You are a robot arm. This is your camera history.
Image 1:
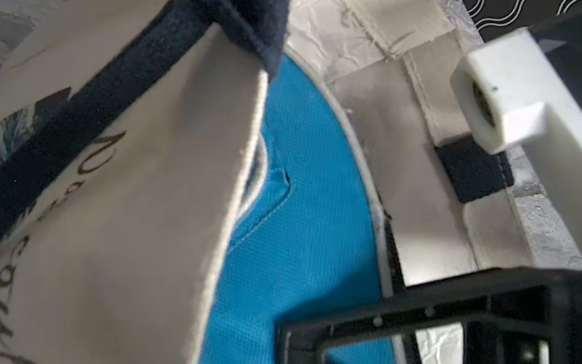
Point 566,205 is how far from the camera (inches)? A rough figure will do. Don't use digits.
Eight inches
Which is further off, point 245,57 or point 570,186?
Point 570,186
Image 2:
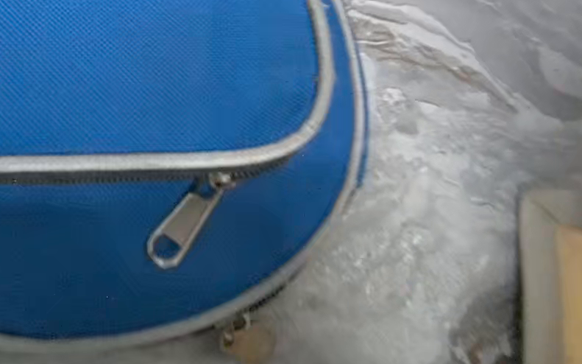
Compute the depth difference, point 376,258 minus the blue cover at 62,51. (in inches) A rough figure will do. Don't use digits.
Three inches
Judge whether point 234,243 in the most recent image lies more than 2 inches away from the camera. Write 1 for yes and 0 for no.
1
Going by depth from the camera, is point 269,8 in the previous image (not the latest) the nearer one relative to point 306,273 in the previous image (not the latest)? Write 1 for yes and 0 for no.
1
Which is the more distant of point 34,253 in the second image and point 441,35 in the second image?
Point 441,35 in the second image
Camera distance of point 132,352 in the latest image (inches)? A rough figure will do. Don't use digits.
Six inches
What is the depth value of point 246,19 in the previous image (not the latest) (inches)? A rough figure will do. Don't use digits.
Four inches
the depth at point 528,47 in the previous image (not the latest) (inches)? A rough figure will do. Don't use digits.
Seven inches
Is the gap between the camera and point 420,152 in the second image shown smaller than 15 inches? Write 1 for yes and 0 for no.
1
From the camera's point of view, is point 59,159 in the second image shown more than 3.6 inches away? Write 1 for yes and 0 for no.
1
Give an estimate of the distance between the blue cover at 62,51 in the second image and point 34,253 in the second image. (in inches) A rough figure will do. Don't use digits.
Two inches
